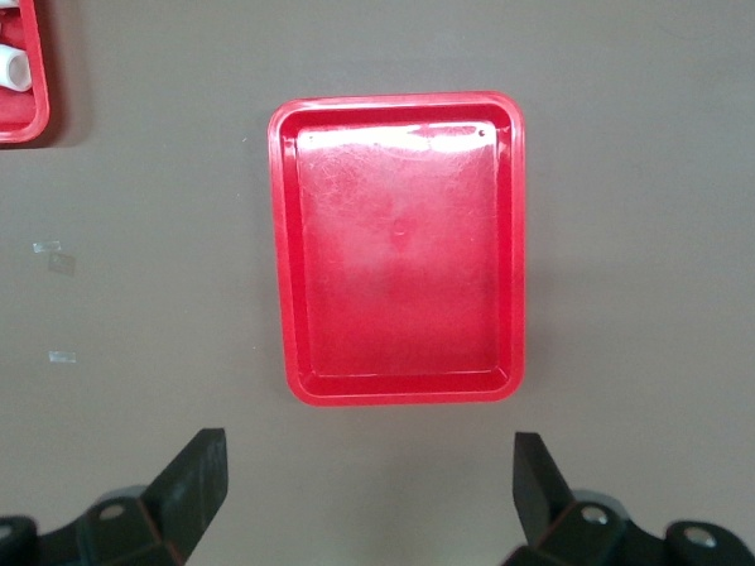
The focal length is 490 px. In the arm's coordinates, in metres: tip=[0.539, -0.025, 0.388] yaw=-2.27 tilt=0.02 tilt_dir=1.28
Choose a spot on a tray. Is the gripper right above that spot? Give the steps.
Tray: at (399, 190)
Spot straight below the gripper: (402, 274)
Offset right in the image ≈ -0.002 m
Offset up in the image ≈ 0.094 m
Image right, in the arm's axes = (cos(yaw), sin(yaw)) = (cos(-2.27), sin(-2.27)) = (-0.644, -0.765)
Image up, in the arm's axes = (-sin(yaw), cos(yaw)) = (0.765, -0.644)
Move = offset right * image right + offset up * image up = -0.002 * (-0.644, -0.765) + 0.094 * (0.765, -0.644) = (0.073, -0.059) m
New position = tip + move = (0.539, -0.025) + (0.073, -0.059) = (0.612, -0.084) m
Distance to move = sqrt(0.073^2 + (-0.059)^2) = 0.094 m
Lined up (within 0.02 m)? 0.094 >= 0.02, so no
